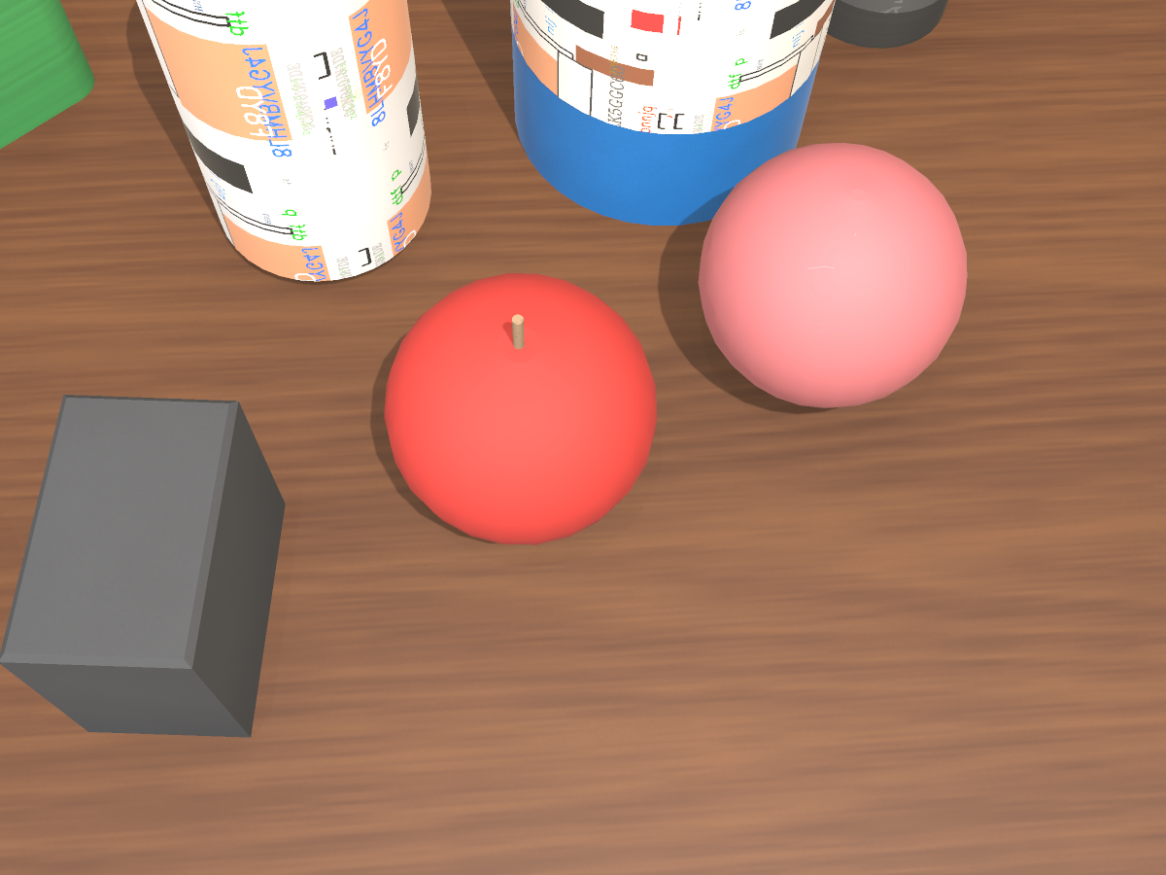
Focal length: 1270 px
What's the distance from my viewpoint to the ball at 833,275? Roughly is fine.

291 mm

Say the depth of the block at 149,568. Roughly is fine.

258 mm

Can you tell if the spot at pixel 627,328 is closer to the camera than the spot at pixel 178,644? Answer yes or no.

no

the depth at the spot at pixel 371,370? Roughly is fine.

346 mm

Say how far the block at 149,568 is from the ball at 833,275. Roughly is fine.

162 mm

Measure the spot at pixel 137,415 to the spot at pixel 371,370, straight line. Roughly is fine.

84 mm

